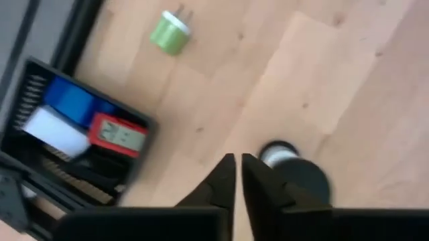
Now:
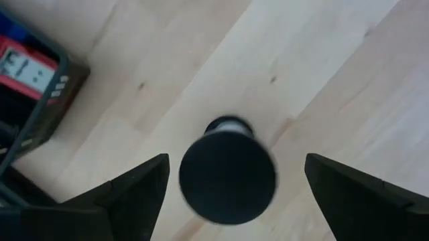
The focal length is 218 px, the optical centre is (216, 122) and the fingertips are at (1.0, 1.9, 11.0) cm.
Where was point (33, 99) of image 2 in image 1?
[128, 155]
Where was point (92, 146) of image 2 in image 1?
[167, 183]
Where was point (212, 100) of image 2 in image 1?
[258, 130]
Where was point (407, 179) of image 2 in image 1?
out of view
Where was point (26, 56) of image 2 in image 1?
[118, 125]
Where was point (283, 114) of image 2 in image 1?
[320, 132]
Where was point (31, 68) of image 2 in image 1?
[120, 132]
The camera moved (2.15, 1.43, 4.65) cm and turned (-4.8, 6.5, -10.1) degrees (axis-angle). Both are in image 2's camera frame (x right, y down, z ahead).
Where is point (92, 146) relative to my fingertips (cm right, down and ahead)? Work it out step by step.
Match in image 1: (167, 183)
Lens distortion: small
With the camera's turn undone = (167, 183) rotated by (4.8, -6.5, 10.1) degrees = (133, 154)
Parallax in x = 133 − 92 = 41 px
Pixels from centre = 133 − 216 = -83 px
Depth = (focal length × move right − pixels from centre × move ahead) ÷ parallax = (218 × 2.15 − (-83) × 4.65) ÷ 41 = (468.7 − (-385.95)) ÷ 41 = 854.65 ÷ 41 = 20.8 cm
Right of the camera = (x − centre x) × depth ÷ focal length = (92 − 216) × 20.8 ÷ 218 = -11.8 cm
Down from the camera = (y − centre y) × depth ÷ focal length = (146 − 122) × 20.8 ÷ 218 = 2.3 cm
Offset = (right, down, depth) − fingertips = (-11.8, 2.3, 20.8) − (1.0, 1.9, 11.0) = (-12.8, 0.4, 9.8) cm
Is that point where the fingertips would close? no
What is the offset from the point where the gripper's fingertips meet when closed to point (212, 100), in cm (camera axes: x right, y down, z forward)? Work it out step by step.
Match in image 1: (258, 130)
Lens distortion: small
With the camera's turn undone = (258, 130) rotated by (4.8, -6.5, 10.1) degrees = (232, 117)
Parallax in x = 232 − 212 = 20 px
Pixels from centre = 232 − 216 = 16 px
Depth = (focal length × move right − pixels from centre × move ahead) ÷ parallax = (218 × 2.15 − 16 × 4.65) ÷ 20 = (468.7 − 74.4) ÷ 20 = 394.3 ÷ 20 = 19.7 cm
Right of the camera = (x − centre x) × depth ÷ focal length = (212 − 216) × 19.7 ÷ 218 = -0.4 cm
Down from the camera = (y − centre y) × depth ÷ focal length = (100 − 122) × 19.7 ÷ 218 = -2.0 cm
Offset = (right, down, depth) − fingertips = (-0.4, -2.0, 19.7) − (1.0, 1.9, 11.0) = (-1.4, -3.9, 8.7) cm
Is that point where the fingertips would close? no
